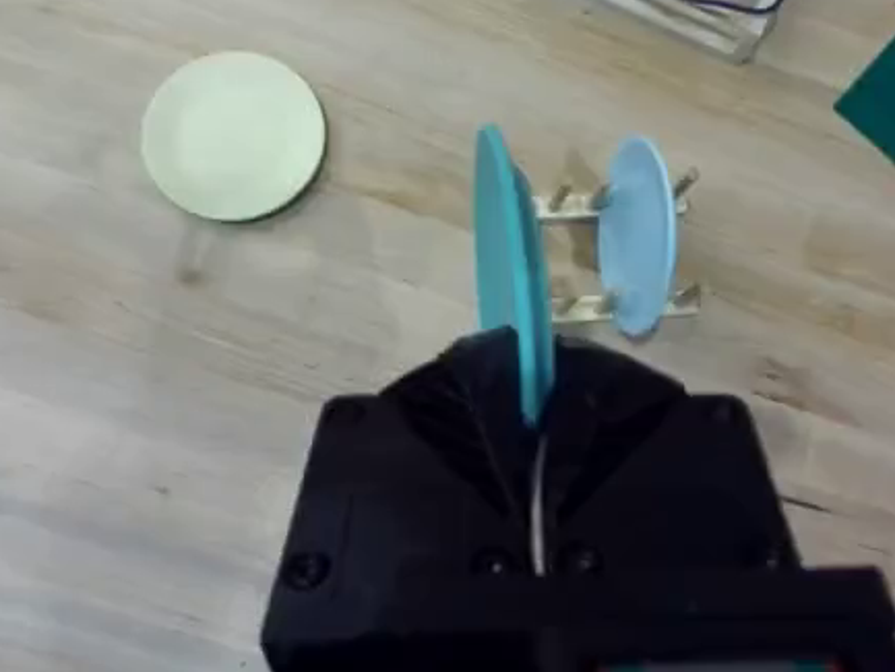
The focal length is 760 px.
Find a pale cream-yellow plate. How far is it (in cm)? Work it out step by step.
Location: (232, 120)
Edge pixels: (143, 136), (325, 136)
Apparent span = 325 - 143 = 182 px
Physical span ≈ 11.5 cm
Distance from the camera = focal length * physical span / apparent span = 760 * 11.5 / 182 = 48.0 cm
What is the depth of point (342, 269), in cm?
48.5
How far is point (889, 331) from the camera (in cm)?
50.8
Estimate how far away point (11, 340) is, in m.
0.46
